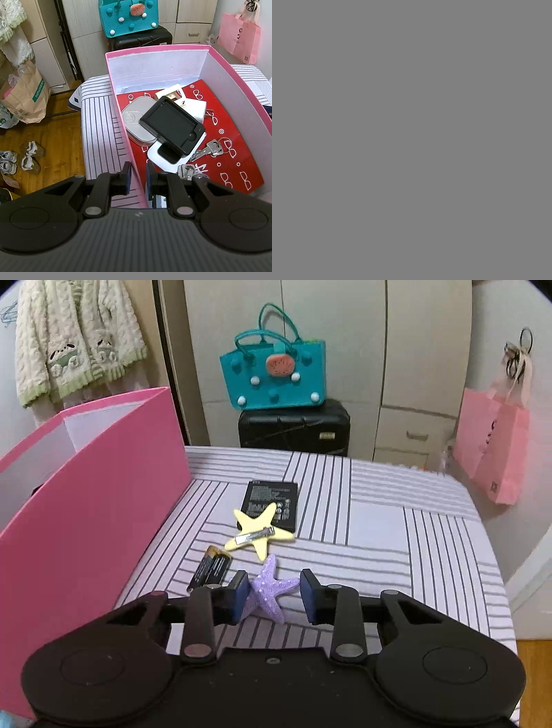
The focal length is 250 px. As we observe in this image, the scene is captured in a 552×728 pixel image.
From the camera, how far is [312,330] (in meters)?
0.71

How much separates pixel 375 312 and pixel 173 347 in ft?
2.75

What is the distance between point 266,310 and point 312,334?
0.18 metres

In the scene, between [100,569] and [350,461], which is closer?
[100,569]

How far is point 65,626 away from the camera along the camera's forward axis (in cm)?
11.7

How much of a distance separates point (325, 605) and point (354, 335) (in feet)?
3.07

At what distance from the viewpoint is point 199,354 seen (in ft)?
2.67

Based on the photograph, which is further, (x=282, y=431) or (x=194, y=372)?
(x=194, y=372)

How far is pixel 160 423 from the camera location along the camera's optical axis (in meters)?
0.21

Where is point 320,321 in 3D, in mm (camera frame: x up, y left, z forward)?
(676, -166, 677)

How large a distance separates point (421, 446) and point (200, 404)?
1002 mm

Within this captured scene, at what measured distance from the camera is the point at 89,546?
0.470 ft

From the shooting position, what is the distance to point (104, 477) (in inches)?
5.99

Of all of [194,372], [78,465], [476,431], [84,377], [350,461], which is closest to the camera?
[78,465]

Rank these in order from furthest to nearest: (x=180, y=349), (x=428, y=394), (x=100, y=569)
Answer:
(x=180, y=349), (x=428, y=394), (x=100, y=569)

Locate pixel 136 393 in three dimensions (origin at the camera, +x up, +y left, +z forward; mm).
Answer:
(130, 140, 217)

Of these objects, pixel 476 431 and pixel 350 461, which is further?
pixel 476 431

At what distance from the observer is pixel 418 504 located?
0.24 m

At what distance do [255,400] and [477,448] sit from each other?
0.72 m

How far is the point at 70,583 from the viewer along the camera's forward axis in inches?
4.92

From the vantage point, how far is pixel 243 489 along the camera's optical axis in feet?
0.87

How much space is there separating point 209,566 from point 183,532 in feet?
0.18

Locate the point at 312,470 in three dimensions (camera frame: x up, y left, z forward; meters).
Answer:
(0.054, -0.045, 0.285)
